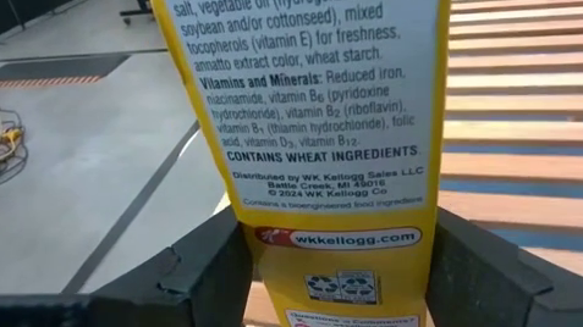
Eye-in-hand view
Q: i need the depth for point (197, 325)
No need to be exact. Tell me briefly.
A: 62 millimetres.
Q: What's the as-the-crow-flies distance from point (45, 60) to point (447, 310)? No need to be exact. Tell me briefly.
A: ~4398 millimetres
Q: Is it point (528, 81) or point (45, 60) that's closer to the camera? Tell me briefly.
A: It looks like point (528, 81) is nearer.
